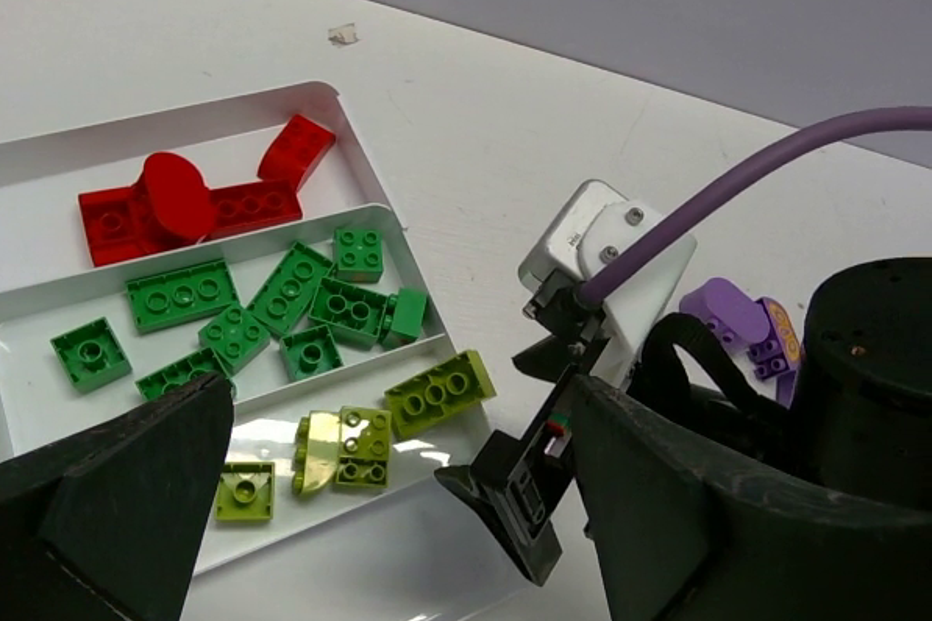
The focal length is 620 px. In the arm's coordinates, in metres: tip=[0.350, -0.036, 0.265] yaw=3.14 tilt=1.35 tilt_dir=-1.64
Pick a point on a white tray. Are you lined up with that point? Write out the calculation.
White tray: pixel (21, 283)
Spot straight below the gripper: (294, 522)
Error right in the picture ≈ -0.181 m
Error up in the picture ≈ 0.135 m
Picture right, in the arm's axes = (cos(yaw), sin(yaw)) = (cos(3.14), sin(3.14)) = (-1.000, 0.002)
Picture up, in the arm's axes = (-sin(yaw), cos(yaw)) = (-0.002, -1.000)
Move = error right × picture right + error up × picture up = -0.181 × (-1.000, 0.002) + 0.135 × (-0.002, -1.000) = (0.181, -0.135) m
Goal = tip + move = (0.350, -0.036) + (0.181, -0.135) = (0.531, -0.171) m
Distance to move = √(0.181² + (-0.135)²) = 0.226 m
Lined up (within 0.02 m)? 0.226 ≥ 0.02, so no
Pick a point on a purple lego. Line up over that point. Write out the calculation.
Purple lego: pixel (736, 320)
Spot straight below the gripper: (294, 522)
Error right in the picture ≈ 0.322 m
Error up in the picture ≈ 0.158 m
Picture right, in the arm's axes = (cos(yaw), sin(yaw)) = (cos(3.14), sin(3.14)) = (-1.000, 0.002)
Picture up, in the arm's axes = (-sin(yaw), cos(yaw)) = (-0.002, -1.000)
Move = error right × picture right + error up × picture up = 0.322 × (-1.000, 0.002) + 0.158 × (-0.002, -1.000) = (-0.322, -0.157) m
Goal = tip + move = (0.350, -0.036) + (-0.322, -0.157) = (0.028, -0.193) m
Distance to move = √((-0.322)² + (-0.157)²) = 0.358 m
Lined up before the move (within 0.02 m)? 0.358 ≥ 0.02, so no
